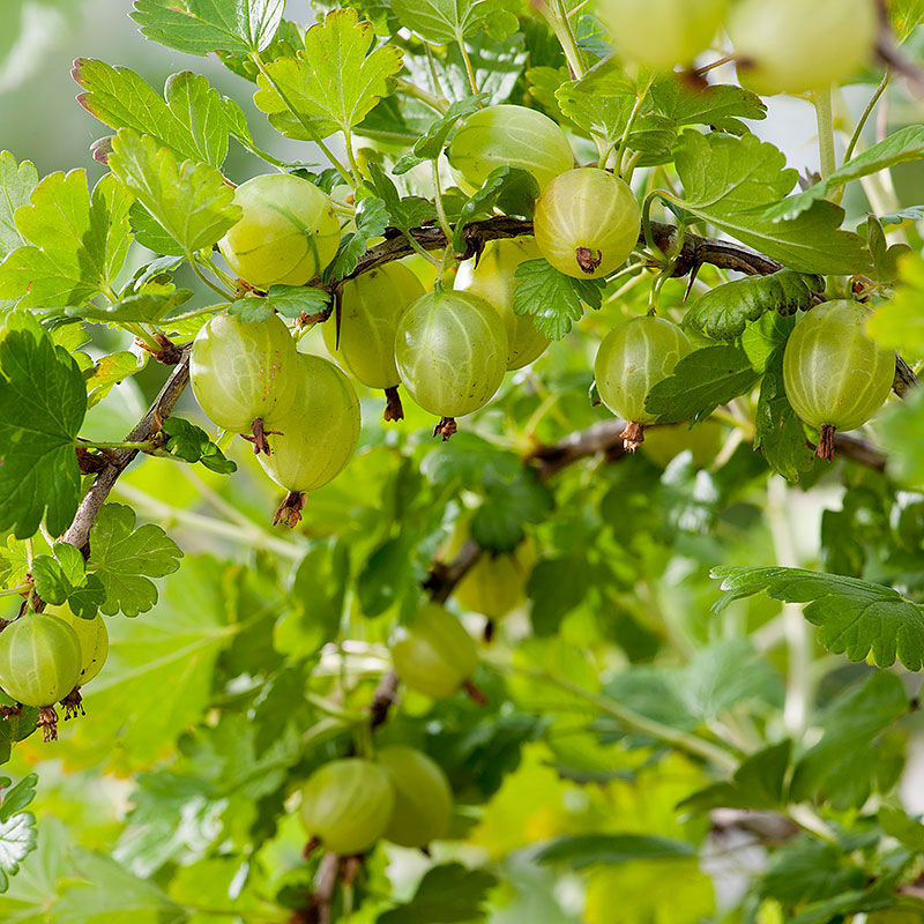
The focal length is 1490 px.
Measure the ripe yellow-green gooseberry located at [311, 432] for me, longest side. Give it in cm. -> 2.5 centimetres
Looking at this photo, what's the depth of the ripe yellow-green gooseberry located at [311, 432] (cm)? -> 22.1 centimetres
Measure how far the ripe yellow-green gooseberry located at [311, 432] and the lobed leaf located at [755, 186] are from each other. Give it in cm. -> 7.4 centimetres
